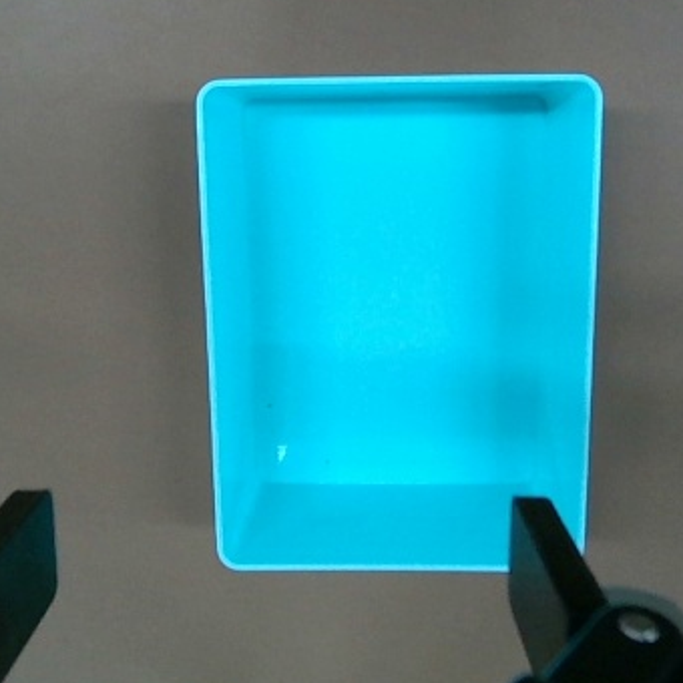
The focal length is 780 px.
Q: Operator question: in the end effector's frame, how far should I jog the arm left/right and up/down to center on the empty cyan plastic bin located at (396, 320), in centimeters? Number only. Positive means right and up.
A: 5.7, -5.5
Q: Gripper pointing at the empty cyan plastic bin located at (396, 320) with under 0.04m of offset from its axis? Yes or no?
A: No.
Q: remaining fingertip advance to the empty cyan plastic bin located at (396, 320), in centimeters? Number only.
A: 41.1
